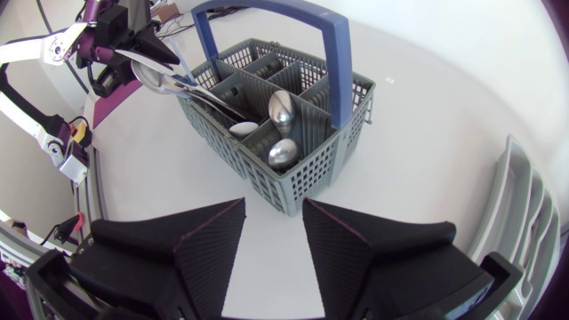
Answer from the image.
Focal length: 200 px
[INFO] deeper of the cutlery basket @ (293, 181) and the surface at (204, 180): the surface at (204, 180)
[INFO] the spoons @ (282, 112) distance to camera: 18.9 centimeters
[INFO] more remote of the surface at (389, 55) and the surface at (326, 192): the surface at (389, 55)
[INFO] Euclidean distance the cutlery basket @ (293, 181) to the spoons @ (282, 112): 6.6 centimeters
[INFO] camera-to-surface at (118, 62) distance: 19.0 centimeters
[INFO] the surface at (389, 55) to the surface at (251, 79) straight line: 40.8 centimeters
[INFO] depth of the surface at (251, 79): 23.4 centimeters
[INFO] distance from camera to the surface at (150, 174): 31.7 centimeters
